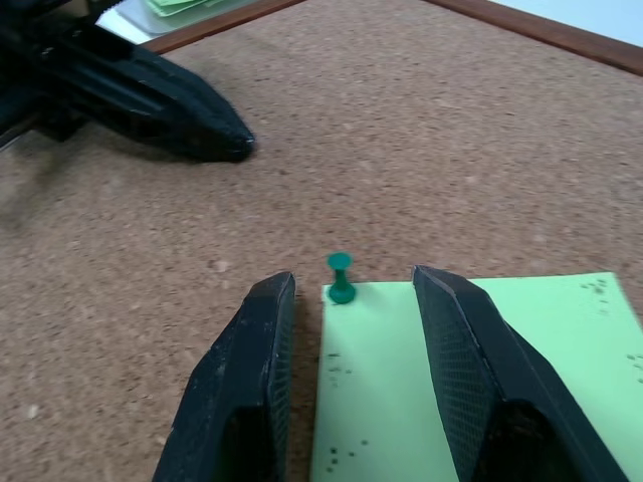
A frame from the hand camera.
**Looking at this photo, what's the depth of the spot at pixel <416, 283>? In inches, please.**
~4.1 inches

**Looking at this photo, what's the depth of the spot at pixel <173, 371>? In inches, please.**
~3.9 inches

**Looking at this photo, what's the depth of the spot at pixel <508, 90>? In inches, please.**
~6.4 inches

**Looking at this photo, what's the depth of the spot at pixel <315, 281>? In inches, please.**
~4.4 inches

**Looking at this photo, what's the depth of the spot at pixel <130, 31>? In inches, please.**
~10.9 inches

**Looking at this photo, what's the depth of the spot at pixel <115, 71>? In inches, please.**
~5.2 inches

